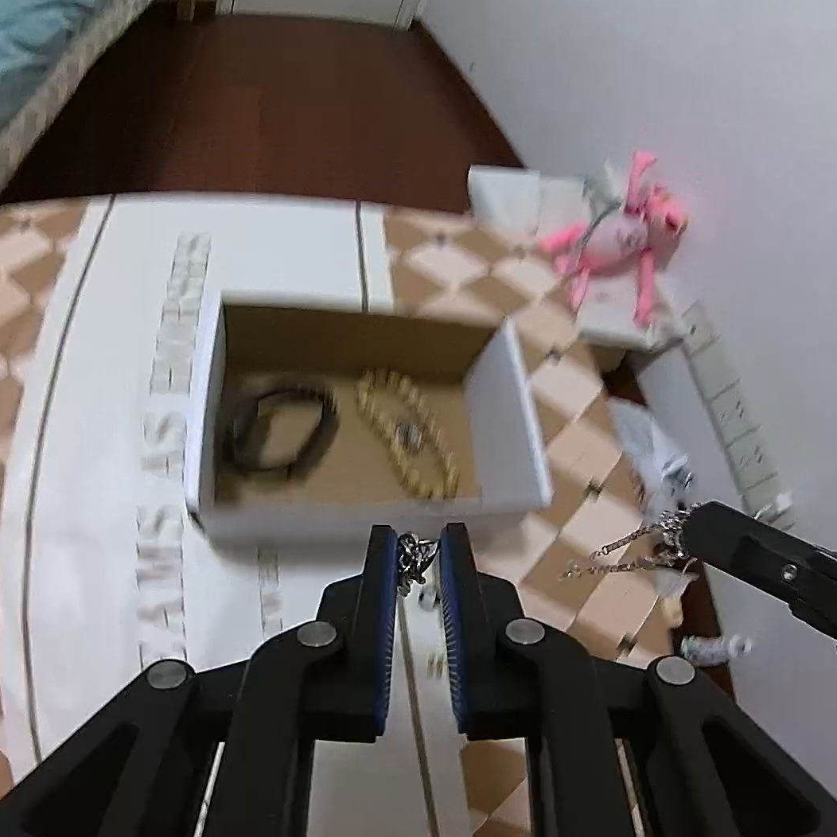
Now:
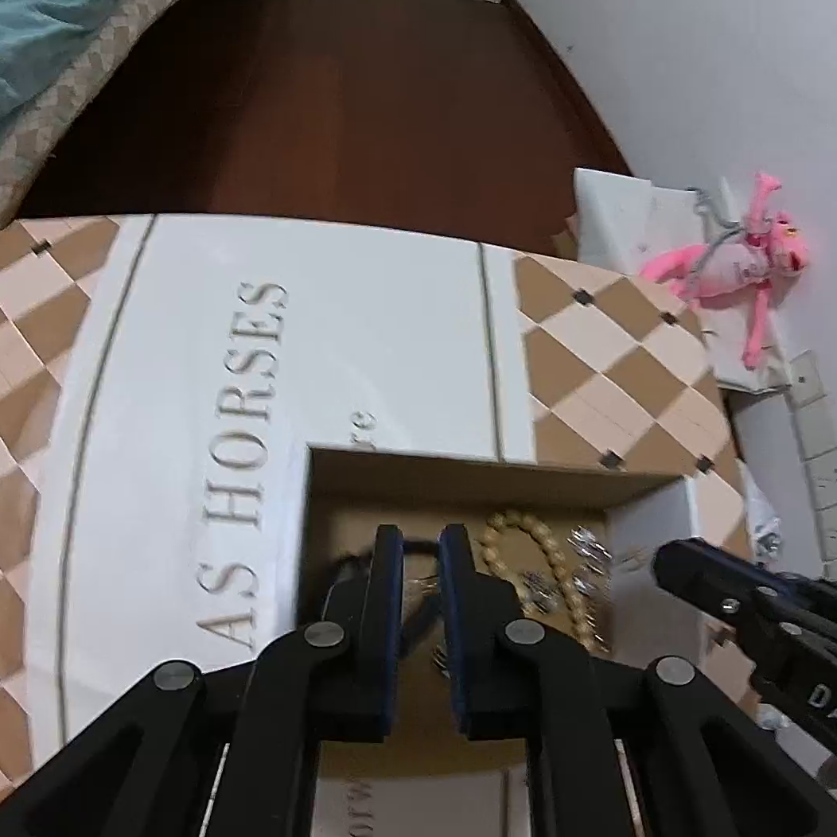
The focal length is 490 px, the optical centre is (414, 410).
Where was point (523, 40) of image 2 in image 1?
[431, 61]
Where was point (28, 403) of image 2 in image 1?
[14, 329]
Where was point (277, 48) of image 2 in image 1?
[202, 81]
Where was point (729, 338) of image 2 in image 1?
[621, 302]
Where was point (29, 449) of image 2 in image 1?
[18, 359]
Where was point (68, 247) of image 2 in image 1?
[46, 224]
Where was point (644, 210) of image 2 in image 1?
[534, 200]
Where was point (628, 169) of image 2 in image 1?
[523, 168]
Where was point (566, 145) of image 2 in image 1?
[468, 153]
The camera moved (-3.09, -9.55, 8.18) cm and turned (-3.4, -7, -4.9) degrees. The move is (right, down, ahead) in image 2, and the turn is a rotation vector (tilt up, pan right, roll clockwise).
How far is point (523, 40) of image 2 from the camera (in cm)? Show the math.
Same point in image 1: (431, 61)
Lens distortion: too large to triangulate
Depth by eye ≈ 149.5 cm
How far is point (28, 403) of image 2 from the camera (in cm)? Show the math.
Same point in image 1: (14, 329)
Lens distortion: too large to triangulate
Depth by eye ≈ 21.2 cm
